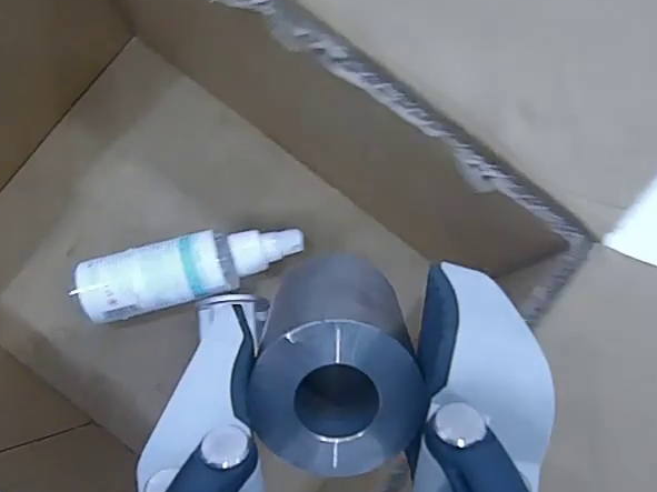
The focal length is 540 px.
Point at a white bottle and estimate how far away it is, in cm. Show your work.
Position in the image: (185, 265)
Edge pixels: (74, 297), (304, 239)
Size in the image = √((304 − 74)² + (297 − 239)²) = 237 px
Physical size ≈ 13.6 cm
Distance = focal length × physical size / size in the image = 540 × 13.6 / 237 = 31.0 cm
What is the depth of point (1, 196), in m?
0.354
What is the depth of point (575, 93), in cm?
20.3
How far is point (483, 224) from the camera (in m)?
0.253
